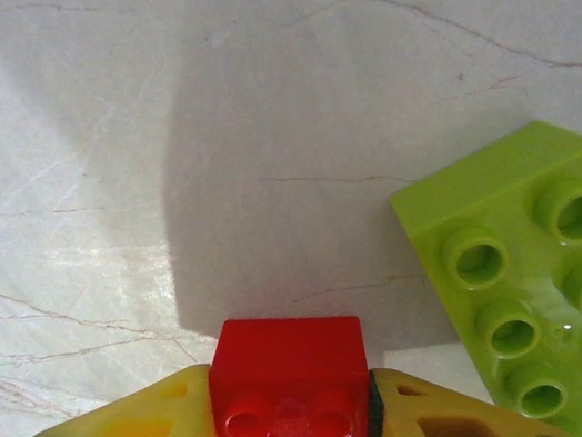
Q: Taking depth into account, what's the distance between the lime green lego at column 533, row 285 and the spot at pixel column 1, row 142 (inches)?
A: 4.1 in
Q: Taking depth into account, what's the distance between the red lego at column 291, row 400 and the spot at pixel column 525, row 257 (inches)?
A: 1.9 in
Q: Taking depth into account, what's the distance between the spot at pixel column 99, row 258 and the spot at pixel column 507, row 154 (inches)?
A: 3.4 in
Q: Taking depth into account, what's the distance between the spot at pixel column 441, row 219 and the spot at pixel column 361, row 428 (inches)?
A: 1.7 in
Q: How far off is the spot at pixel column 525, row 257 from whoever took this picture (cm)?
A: 7.1 cm
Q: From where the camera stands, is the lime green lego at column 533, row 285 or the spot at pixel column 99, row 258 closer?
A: the lime green lego at column 533, row 285
